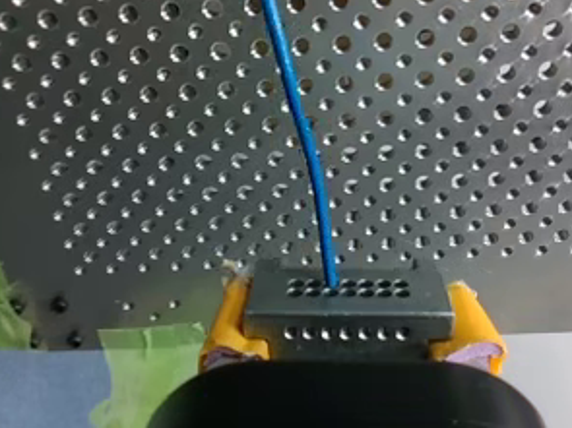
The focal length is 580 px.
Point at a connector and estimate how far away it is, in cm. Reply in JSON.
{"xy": [349, 299], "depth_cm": 12.8}
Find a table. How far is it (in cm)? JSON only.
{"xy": [557, 157], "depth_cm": 31.8}
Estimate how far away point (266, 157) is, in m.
0.318
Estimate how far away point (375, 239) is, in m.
0.345
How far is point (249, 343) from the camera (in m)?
0.125
